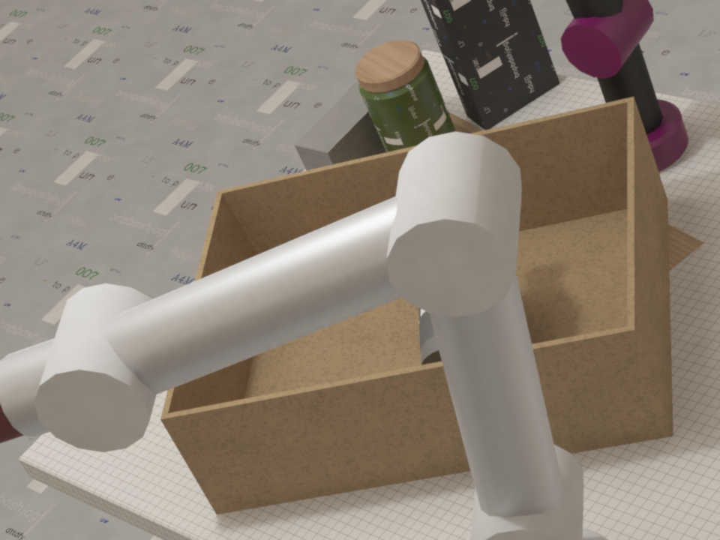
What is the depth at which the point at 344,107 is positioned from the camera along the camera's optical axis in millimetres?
1985

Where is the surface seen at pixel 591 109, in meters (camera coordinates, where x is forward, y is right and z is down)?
(1.727, 0.204, -0.142)

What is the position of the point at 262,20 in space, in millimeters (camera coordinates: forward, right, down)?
(3652, -181, -465)

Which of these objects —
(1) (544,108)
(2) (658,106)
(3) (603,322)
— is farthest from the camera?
(1) (544,108)

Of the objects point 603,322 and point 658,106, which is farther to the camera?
point 658,106

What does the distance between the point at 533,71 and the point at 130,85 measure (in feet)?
5.88

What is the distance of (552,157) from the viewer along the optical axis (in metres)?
1.76

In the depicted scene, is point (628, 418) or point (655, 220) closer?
point (628, 418)

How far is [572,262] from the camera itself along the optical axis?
1.77 metres

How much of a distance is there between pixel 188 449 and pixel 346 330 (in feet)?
0.77

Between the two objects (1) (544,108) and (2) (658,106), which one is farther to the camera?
(1) (544,108)

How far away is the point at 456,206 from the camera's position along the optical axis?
46.76 inches

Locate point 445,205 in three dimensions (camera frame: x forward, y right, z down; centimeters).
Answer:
(118.8, 5.2, -3.9)

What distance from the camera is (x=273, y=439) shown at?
1616mm

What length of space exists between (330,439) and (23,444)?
4.693 feet

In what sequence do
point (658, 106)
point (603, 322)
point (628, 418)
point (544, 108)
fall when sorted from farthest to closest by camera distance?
point (544, 108)
point (658, 106)
point (603, 322)
point (628, 418)

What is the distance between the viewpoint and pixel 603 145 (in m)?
1.75

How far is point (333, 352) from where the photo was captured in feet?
5.87

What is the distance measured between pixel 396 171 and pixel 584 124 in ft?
0.59

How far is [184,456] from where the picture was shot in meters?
1.64

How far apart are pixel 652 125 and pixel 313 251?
644 millimetres

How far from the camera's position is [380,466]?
5.329ft

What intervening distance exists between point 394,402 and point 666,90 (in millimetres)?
1590
